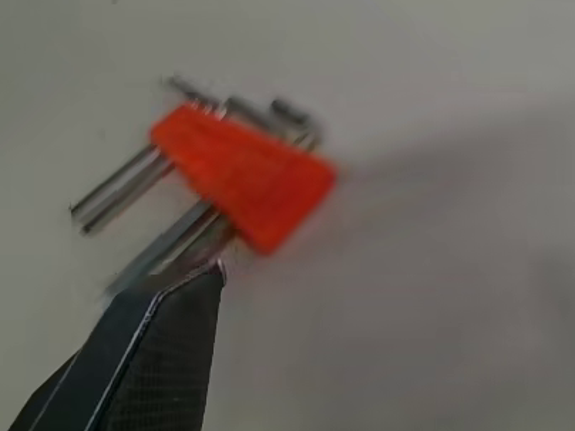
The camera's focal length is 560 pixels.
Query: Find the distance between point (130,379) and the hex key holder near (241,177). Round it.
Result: approximately 4 in
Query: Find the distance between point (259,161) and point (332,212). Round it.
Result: approximately 1 in
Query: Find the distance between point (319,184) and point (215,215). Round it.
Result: approximately 1 in
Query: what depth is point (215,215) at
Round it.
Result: approximately 6 in
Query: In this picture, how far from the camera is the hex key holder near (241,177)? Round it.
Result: approximately 6 in
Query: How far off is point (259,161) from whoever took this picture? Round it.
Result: approximately 6 in
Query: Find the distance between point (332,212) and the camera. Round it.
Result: approximately 6 in
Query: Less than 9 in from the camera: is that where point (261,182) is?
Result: yep
